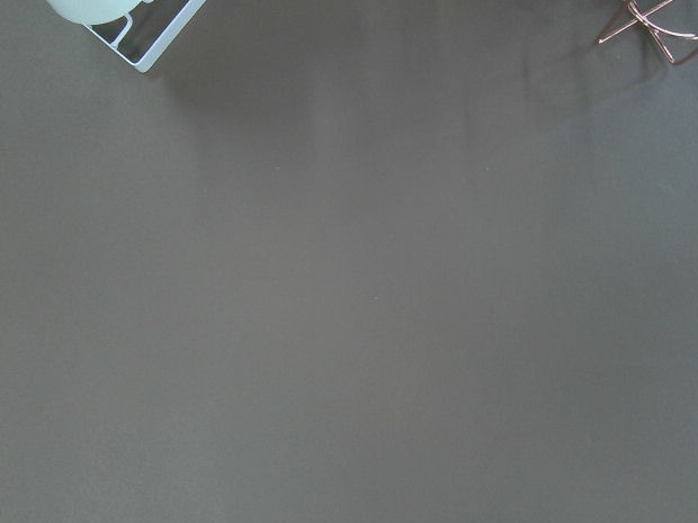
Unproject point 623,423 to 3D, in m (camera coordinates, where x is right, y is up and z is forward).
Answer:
(0.198, -0.117, 0.376)

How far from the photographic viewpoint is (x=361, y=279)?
0.392 m

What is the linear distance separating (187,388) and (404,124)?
10.19 inches

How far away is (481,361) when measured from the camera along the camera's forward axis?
1.261 feet

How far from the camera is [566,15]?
387 mm

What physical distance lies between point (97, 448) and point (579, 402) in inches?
14.31

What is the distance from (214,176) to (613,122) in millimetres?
299

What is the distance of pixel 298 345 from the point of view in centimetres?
39.4

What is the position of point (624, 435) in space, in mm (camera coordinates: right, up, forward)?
(199, -126, 376)

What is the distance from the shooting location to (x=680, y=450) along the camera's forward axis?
37.3cm

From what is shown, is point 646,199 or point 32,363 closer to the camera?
point 646,199

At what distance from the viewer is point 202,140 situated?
0.403m

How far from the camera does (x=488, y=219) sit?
1.269 ft

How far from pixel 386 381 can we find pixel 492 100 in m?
0.223

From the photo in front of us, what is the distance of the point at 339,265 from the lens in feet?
1.290

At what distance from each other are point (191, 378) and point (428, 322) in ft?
0.603

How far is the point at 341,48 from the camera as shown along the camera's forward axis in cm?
39.8

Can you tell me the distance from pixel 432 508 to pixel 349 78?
1.073 ft

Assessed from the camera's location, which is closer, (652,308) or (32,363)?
(652,308)

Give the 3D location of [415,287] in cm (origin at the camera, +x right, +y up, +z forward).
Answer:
(5.0, -1.9, 38.9)
